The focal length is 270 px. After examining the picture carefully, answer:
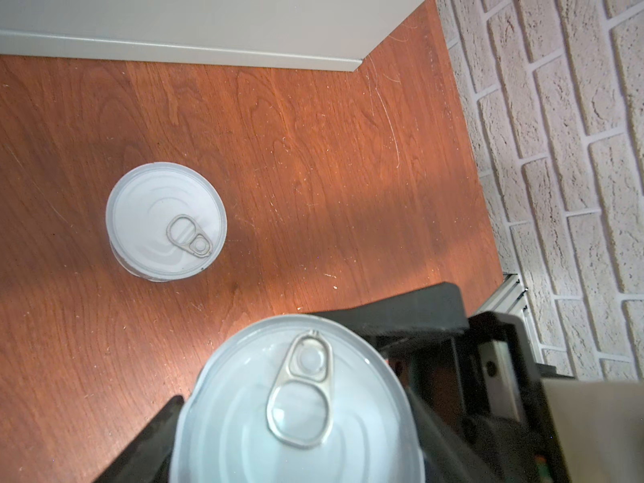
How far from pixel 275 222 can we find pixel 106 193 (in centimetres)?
15.3

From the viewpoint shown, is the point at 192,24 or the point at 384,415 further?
the point at 192,24

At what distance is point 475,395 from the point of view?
4.53 inches

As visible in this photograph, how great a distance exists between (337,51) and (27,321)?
1.264 ft

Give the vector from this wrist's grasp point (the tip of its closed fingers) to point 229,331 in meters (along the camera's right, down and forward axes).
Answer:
(-0.079, 0.026, 0.158)

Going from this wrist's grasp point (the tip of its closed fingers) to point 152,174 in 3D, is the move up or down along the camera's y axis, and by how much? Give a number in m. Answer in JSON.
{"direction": "up", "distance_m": 0.095}

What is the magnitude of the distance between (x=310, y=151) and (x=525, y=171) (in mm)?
487

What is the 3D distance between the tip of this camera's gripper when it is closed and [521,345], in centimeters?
9.4

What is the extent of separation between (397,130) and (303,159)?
7.81 inches

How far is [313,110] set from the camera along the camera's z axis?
0.347m

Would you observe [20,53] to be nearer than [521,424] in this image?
No

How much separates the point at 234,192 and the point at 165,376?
0.551 feet

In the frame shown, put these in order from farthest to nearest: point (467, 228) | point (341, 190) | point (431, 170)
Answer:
point (467, 228), point (431, 170), point (341, 190)

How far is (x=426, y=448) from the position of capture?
77 mm

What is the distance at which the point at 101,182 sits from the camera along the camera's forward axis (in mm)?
201

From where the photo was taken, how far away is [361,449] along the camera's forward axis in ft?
0.271

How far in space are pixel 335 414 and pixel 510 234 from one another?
0.689 meters

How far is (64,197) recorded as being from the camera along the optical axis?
0.186m

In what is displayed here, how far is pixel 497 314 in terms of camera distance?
0.122 m

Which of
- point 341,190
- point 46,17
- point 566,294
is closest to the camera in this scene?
point 46,17

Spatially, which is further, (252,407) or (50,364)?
(50,364)

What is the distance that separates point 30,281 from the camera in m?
0.169

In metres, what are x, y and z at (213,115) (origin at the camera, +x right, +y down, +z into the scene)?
(-0.110, -0.117, 0.265)

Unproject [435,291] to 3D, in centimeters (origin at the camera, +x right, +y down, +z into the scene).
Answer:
(4.8, 2.1, 12.2)

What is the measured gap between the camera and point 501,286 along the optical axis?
2.005 ft

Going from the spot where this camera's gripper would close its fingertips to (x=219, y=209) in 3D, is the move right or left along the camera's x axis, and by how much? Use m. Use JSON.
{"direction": "left", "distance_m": 0.067}

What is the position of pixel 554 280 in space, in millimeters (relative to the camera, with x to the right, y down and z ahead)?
(473, 76, 607)
